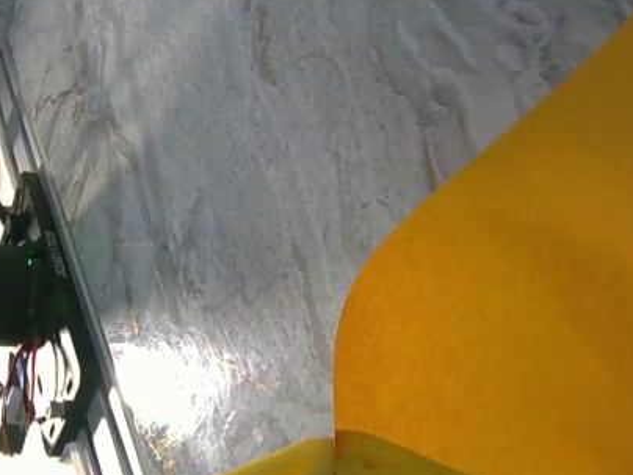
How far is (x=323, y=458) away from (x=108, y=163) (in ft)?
0.927

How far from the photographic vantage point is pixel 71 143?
1.267ft

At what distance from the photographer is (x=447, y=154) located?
0.500 ft

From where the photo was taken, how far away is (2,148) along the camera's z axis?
0.536 metres

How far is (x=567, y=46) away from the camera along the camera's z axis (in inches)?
5.09

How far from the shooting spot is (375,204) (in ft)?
0.561

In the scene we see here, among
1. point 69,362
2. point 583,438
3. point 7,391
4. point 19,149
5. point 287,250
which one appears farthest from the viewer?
point 19,149

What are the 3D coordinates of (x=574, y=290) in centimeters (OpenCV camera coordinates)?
(4.9, 1.0, 11.5)

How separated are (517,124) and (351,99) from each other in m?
0.063

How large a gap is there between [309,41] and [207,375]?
0.417 ft

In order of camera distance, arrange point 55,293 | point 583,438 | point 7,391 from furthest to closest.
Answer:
point 7,391, point 55,293, point 583,438

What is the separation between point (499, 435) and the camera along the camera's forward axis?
0.408 ft

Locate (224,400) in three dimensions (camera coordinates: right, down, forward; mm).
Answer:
(-33, 59, 221)

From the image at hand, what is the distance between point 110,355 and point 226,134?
140 millimetres

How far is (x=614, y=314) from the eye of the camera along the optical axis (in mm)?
109

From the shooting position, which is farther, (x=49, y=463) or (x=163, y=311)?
(x=49, y=463)

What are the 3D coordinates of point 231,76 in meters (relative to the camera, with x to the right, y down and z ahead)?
(-0.033, -0.063, 0.239)

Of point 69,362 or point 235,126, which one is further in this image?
point 69,362

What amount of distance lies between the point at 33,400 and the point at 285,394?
0.778 feet

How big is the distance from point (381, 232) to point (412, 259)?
0.024 meters

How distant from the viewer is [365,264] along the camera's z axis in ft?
0.533

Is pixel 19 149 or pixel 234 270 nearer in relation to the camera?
pixel 234 270

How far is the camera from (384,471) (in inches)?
3.10
